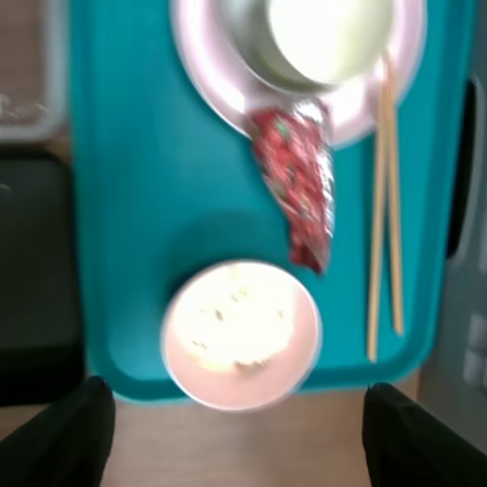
Based on the photo, is the red wrapper narrow enough to grip with fingers that open to 2.6 centimetres?
No
For the teal tray at x=177, y=210 to reach the red wrapper, which vertical direction in the image does it need to move?
up
To put the red wrapper where the teal tray at x=177, y=210 is, should it go right or left in the photo?
left
